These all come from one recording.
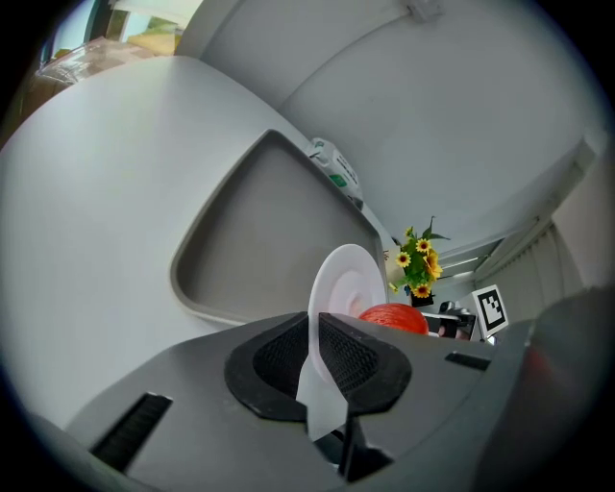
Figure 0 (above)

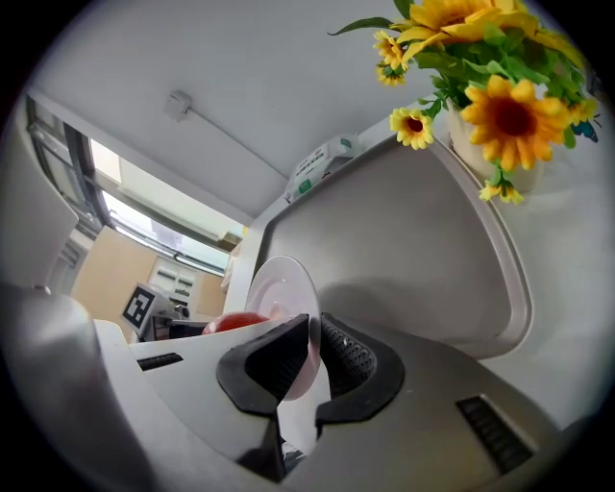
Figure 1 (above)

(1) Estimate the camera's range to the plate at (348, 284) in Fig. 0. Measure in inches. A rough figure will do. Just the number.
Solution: 5
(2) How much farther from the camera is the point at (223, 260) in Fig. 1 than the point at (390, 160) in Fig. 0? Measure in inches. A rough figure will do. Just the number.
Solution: 51
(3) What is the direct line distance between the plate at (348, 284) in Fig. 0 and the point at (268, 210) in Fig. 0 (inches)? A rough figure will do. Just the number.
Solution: 5
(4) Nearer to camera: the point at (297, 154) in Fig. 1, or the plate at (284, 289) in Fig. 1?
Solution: plate at (284, 289) in Fig. 1
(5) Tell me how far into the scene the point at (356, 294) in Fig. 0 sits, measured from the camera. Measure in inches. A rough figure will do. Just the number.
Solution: 6
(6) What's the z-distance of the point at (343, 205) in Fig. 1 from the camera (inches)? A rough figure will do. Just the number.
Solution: 9
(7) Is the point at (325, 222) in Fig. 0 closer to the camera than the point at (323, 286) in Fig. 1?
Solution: No.
